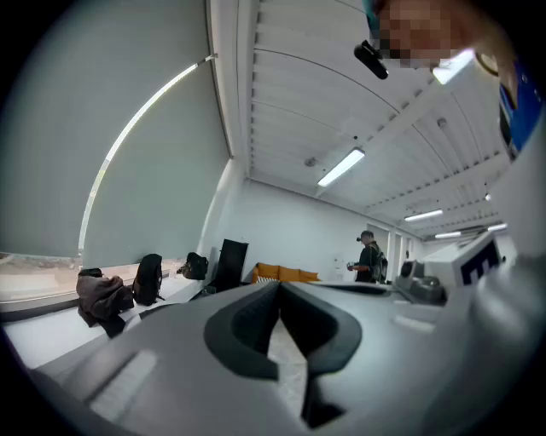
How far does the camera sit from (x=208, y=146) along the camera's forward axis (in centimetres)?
141.0

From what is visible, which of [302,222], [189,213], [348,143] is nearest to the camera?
[189,213]

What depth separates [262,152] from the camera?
2.591m

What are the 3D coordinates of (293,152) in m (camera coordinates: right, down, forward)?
(0.308, -1.315, 2.403)

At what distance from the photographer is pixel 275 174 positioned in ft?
11.175

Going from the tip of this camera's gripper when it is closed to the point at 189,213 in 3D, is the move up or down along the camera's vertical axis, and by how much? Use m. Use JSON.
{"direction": "up", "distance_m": 0.116}

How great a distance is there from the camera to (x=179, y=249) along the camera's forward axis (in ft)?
4.431

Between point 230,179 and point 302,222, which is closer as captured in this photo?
point 230,179

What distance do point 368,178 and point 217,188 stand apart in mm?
3186

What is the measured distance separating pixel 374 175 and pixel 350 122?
1476 mm

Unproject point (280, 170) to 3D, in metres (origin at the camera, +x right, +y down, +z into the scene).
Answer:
(0.067, -1.209, 3.143)

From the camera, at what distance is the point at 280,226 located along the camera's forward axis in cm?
334.3

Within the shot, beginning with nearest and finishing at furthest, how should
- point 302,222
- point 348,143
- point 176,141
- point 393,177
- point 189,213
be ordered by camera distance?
point 176,141
point 189,213
point 348,143
point 393,177
point 302,222

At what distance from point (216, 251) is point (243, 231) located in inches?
36.90

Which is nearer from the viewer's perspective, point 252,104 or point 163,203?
point 163,203

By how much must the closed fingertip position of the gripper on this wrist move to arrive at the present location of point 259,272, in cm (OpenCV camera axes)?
(-41.5, 120.0, 267.5)

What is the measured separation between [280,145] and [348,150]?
125.5 cm

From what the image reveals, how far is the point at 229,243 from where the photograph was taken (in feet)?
6.440

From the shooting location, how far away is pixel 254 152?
2.630 meters

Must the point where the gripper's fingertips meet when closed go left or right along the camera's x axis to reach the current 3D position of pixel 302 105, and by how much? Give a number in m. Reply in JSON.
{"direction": "right", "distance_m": 0.325}

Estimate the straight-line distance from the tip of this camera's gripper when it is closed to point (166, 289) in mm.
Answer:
1597

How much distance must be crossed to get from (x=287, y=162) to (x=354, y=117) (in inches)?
64.22

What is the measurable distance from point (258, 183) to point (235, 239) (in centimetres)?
165.1

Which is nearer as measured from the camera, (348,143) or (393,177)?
(348,143)

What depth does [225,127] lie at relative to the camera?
157.1 cm

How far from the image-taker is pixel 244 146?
2.136 metres

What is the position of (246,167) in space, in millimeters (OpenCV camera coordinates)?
(-722, -1205, 2869)
